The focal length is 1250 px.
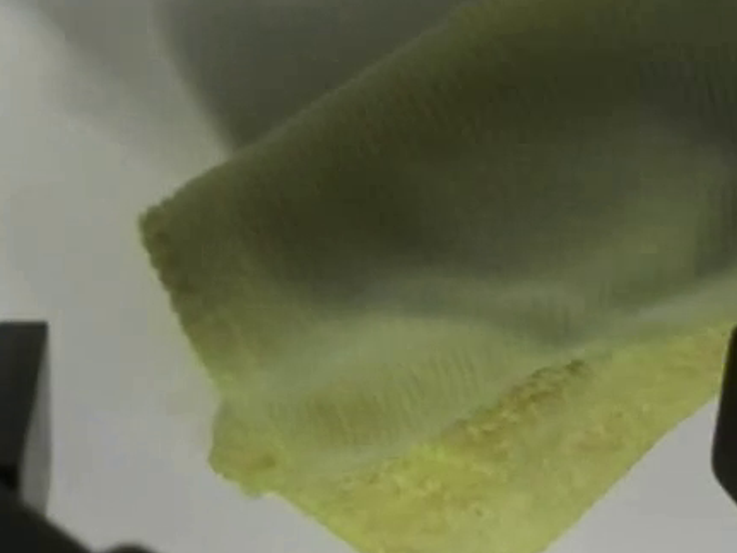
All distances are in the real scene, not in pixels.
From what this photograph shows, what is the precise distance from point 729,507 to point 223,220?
14.3 centimetres

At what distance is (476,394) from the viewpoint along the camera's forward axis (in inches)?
7.55

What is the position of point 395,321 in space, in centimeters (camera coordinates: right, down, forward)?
(0.3, 0.6, 17.8)

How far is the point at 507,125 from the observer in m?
0.172

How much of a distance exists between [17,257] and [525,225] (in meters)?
0.087

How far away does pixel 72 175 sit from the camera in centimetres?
20.3

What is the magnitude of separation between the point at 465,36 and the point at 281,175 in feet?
0.102

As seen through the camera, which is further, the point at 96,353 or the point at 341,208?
the point at 96,353

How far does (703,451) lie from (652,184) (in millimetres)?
98

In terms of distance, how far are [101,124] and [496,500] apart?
0.321 ft

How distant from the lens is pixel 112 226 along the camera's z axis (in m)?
0.209

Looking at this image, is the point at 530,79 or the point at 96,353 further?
the point at 96,353

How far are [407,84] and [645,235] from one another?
0.038 metres

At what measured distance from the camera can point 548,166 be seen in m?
0.173

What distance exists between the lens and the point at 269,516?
250mm

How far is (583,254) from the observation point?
17.9 cm

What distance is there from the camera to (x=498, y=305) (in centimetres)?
18.0

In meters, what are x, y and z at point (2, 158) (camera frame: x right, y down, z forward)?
(-0.060, -0.019, 0.199)

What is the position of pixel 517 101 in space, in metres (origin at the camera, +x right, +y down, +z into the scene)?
(0.019, -0.023, 0.171)

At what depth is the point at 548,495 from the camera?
237mm
